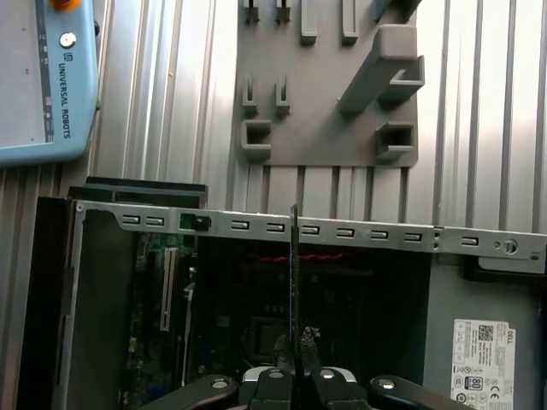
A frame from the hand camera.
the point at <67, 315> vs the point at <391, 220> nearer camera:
the point at <67, 315>
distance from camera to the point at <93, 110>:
0.35 metres
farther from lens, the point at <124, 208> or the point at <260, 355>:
the point at <260, 355>
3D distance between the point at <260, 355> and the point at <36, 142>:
0.33 metres
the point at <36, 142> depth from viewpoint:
0.35 metres
